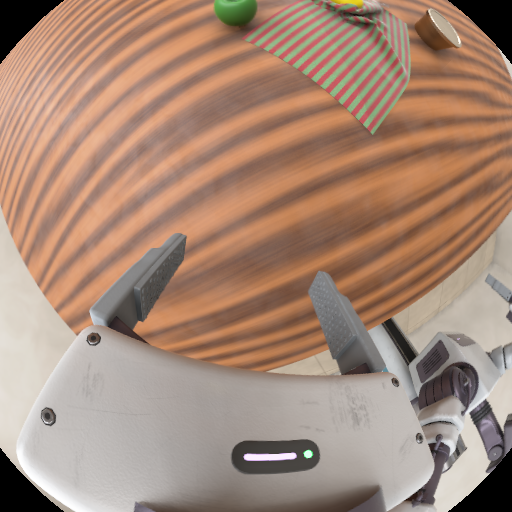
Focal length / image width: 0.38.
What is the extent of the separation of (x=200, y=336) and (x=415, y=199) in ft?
1.49

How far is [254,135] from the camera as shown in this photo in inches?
7.86

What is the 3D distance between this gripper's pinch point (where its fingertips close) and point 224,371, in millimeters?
107

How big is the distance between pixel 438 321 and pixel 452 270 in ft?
6.66

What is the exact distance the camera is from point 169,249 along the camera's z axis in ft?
0.36

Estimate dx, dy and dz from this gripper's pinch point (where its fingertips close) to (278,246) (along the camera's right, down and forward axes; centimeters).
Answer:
(3.4, -2.1, 11.6)

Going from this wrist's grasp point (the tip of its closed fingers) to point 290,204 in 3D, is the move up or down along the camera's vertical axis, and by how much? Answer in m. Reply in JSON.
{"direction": "up", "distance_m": 0.073}

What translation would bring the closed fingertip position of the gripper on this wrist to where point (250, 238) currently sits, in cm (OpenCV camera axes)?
(-0.4, -3.1, 11.0)

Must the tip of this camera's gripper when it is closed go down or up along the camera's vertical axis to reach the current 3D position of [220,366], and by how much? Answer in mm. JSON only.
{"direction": "down", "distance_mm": 21}

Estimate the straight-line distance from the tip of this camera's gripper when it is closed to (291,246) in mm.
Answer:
129

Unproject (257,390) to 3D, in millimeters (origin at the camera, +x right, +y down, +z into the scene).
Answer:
(0, 32, 38)

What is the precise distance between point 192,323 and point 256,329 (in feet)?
0.38

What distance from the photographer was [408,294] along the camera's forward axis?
310mm

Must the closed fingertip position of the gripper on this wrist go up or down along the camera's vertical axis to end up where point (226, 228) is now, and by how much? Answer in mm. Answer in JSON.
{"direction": "up", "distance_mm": 44}

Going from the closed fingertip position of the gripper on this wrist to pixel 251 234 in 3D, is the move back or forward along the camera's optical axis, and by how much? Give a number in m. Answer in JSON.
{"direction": "forward", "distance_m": 0.108}

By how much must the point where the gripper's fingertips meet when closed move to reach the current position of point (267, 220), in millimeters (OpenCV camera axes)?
(18, -54, 100)

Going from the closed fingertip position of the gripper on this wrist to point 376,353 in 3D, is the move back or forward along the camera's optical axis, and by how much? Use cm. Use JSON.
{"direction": "back", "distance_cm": 7.2}

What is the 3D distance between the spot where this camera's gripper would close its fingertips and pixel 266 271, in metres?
0.13

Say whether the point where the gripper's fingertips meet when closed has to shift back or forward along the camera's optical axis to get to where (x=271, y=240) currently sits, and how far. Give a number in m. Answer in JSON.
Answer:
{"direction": "forward", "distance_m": 0.112}

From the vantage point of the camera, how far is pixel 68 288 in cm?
29.8
